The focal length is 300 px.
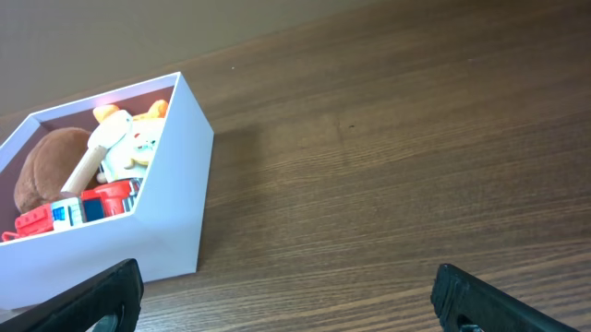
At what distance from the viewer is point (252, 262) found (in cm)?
25.2

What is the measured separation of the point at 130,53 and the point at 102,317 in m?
0.61

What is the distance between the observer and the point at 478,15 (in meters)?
0.44

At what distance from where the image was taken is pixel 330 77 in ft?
1.38

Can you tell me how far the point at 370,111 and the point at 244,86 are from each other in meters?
0.21

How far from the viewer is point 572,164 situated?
24.4 cm

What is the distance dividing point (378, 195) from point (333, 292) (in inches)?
3.74

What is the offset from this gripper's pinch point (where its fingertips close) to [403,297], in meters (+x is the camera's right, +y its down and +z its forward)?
(0.077, 0.057, 0.112)

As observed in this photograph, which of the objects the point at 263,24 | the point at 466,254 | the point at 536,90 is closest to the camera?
the point at 466,254

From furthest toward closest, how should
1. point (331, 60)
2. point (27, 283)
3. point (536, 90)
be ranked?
point (331, 60), point (536, 90), point (27, 283)

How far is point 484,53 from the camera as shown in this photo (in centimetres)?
37.5

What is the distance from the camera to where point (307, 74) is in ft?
1.44

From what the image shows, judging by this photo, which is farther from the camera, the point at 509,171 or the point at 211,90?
the point at 211,90

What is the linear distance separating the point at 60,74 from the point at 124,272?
0.67m

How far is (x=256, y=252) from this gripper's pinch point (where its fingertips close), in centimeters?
17.1

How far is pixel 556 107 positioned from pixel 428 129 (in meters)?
0.12

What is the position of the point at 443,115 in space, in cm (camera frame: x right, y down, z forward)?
(16.1, -5.2, 31.7)

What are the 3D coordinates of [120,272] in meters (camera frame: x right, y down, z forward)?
(-0.048, 0.030, 0.082)

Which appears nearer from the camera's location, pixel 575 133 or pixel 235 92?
pixel 575 133

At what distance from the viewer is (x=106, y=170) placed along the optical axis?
0.913 feet

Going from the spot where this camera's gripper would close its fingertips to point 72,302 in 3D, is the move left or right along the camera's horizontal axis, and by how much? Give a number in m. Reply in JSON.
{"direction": "left", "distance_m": 0.048}

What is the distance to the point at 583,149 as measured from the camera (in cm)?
25.1

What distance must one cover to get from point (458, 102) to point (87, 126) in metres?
0.43

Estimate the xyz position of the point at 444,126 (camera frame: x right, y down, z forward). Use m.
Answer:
(0.156, -0.039, 0.306)

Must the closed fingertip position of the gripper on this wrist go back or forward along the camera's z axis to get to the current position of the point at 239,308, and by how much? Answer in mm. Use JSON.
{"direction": "forward", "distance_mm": 134}

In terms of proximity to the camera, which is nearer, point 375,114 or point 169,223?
point 169,223

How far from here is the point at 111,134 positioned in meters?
0.29
